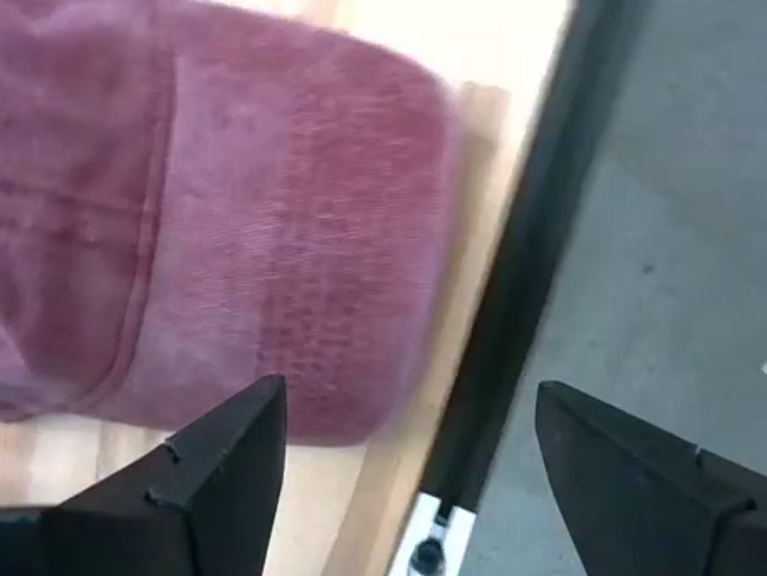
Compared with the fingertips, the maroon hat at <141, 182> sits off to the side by 7.2 cm to the left.
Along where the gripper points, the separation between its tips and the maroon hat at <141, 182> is 5.2 cm.
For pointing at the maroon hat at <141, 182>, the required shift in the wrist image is up.
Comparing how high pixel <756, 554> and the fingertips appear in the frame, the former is lower.
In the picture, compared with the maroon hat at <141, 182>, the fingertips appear lower.
